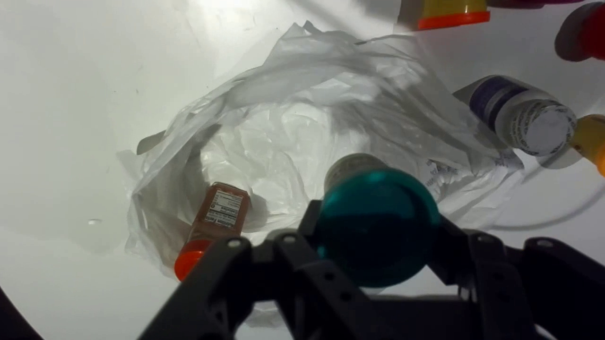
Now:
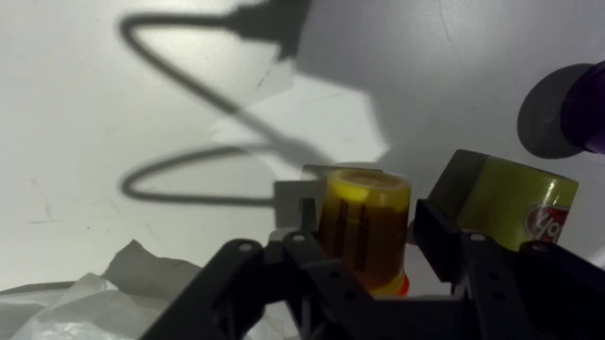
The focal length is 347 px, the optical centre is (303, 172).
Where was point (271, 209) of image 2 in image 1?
out of view
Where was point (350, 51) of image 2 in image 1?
out of view
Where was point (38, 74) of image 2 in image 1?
out of view
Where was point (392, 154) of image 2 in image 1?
out of view
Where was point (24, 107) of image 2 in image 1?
out of view
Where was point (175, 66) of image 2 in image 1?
out of view
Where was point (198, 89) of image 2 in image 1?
out of view
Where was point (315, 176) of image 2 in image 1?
out of view
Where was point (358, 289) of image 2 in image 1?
on the gripper
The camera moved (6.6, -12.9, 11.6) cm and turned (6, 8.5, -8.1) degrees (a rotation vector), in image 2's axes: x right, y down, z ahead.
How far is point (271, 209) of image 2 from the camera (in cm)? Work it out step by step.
In image 1: out of view, so can't triangulate
Estimated depth ~ 18.4 cm
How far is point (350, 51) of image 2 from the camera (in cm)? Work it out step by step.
In image 1: out of view, so can't triangulate
Estimated depth ~ 15.3 cm
